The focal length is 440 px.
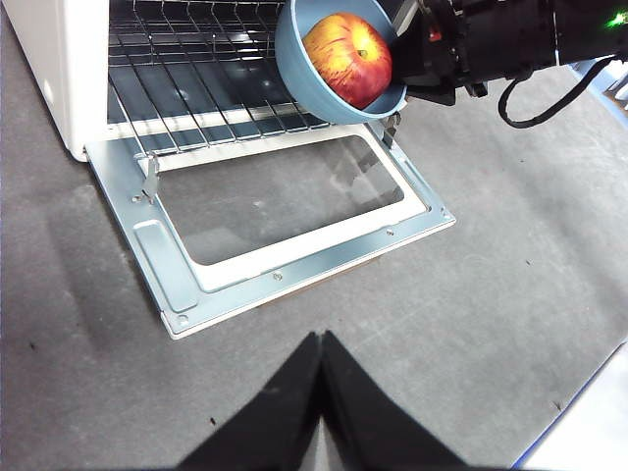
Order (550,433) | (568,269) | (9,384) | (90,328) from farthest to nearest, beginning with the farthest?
(568,269) → (550,433) → (90,328) → (9,384)

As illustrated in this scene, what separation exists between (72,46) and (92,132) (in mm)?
73

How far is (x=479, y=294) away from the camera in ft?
1.52

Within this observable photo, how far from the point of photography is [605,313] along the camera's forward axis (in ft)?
1.73

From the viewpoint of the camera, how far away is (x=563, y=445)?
0.40 metres

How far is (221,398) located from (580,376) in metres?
0.36

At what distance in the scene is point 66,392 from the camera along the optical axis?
0.905ft

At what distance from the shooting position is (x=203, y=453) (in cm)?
7.1

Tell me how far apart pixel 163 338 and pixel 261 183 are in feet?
0.57

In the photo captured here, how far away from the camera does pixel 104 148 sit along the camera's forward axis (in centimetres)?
33.0

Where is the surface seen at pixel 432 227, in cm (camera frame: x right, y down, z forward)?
(10.4, -0.8, 41.9)

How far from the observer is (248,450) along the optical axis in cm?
7.0

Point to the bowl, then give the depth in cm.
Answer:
(303, 83), 35.5 cm

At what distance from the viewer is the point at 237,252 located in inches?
14.87

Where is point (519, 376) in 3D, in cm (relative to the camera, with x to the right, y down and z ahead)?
(18.8, 13.3, 42.5)

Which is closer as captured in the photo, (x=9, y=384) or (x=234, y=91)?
(x=9, y=384)

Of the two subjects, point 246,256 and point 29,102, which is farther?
point 29,102

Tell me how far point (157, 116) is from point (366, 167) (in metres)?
0.23
